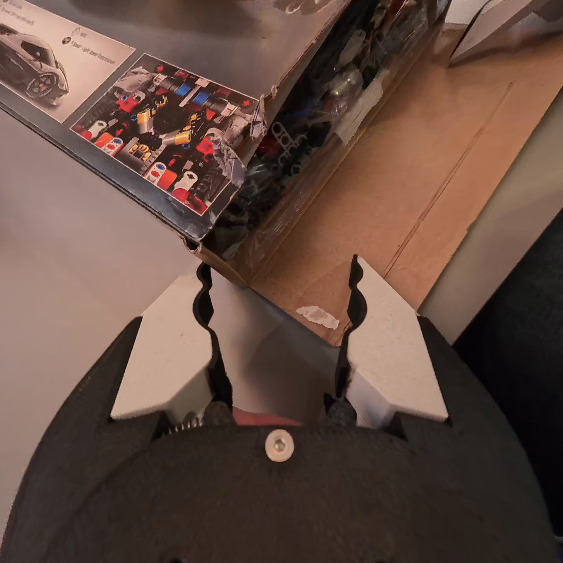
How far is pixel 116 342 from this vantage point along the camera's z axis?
0.078 m

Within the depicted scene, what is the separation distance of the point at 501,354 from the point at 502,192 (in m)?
0.115

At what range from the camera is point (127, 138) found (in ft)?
0.365

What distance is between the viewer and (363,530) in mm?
39

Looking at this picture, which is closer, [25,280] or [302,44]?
[302,44]

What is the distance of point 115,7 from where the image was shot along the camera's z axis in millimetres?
136

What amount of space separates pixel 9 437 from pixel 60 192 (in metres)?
0.193

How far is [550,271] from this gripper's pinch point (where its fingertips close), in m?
0.193

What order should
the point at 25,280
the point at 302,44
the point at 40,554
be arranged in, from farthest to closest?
the point at 25,280
the point at 302,44
the point at 40,554

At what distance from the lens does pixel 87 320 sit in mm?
174

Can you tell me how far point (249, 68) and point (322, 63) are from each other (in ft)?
0.143

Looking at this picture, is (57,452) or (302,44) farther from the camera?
(302,44)

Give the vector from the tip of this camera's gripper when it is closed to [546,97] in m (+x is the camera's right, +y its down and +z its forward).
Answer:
(0.176, -0.107, 0.006)

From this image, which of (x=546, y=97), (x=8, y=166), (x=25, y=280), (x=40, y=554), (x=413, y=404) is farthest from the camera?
(x=8, y=166)

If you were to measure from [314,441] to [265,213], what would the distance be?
12.4 centimetres

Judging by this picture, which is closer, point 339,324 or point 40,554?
point 40,554

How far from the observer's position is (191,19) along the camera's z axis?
12.7 centimetres

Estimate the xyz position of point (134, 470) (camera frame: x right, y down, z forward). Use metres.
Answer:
(-0.029, 0.037, 0.046)

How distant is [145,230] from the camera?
0.611 feet

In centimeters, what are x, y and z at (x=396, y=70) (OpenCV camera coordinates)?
(8.1, -14.8, 16.6)

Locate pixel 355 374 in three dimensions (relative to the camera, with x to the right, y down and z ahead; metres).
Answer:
(0.021, 0.027, 0.068)

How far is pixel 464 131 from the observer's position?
6.33 inches

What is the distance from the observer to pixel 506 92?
0.534 feet

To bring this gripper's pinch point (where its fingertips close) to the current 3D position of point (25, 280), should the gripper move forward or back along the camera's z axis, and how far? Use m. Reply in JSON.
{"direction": "forward", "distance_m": 0.041}

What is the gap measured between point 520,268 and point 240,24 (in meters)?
0.239

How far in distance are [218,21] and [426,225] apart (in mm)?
163

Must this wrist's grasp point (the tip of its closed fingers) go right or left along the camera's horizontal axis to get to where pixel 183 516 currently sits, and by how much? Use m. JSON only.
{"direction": "left", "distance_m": 0.017}
